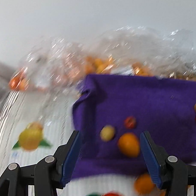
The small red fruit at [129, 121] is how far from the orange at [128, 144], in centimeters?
5.1

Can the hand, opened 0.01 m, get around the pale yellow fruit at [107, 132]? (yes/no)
No.

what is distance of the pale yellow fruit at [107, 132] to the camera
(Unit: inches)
8.5

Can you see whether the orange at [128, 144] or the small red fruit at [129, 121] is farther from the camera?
small red fruit

